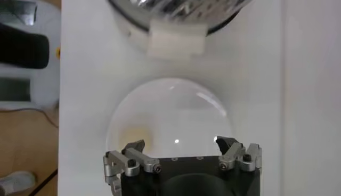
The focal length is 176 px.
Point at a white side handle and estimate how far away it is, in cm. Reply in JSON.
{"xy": [176, 43], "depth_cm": 27.8}
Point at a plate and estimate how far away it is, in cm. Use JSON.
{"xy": [170, 106], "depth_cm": 46.4}
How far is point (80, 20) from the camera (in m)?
0.429
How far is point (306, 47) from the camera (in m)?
0.537
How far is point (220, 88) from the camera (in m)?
0.494
